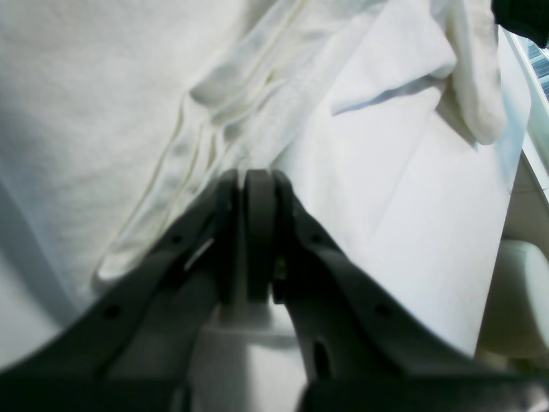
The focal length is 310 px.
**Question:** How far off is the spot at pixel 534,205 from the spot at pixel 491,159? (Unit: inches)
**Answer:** about 49.6 in

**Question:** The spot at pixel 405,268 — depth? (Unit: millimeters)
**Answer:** about 181 mm

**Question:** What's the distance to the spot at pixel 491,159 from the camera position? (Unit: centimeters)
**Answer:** about 29.9 cm

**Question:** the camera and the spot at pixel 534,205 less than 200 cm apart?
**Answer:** yep

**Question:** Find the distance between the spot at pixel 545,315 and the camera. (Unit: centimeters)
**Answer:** about 114.6 cm

